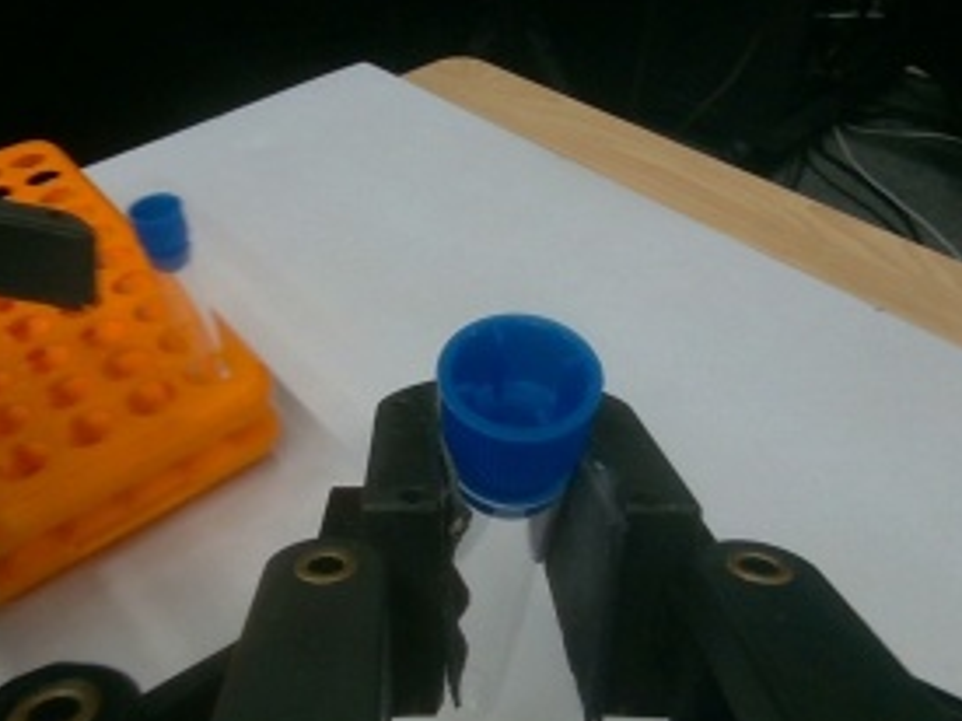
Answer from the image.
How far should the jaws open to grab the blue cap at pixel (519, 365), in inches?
0.6

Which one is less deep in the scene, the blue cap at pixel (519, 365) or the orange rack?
blue cap

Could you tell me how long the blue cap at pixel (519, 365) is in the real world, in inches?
0.9

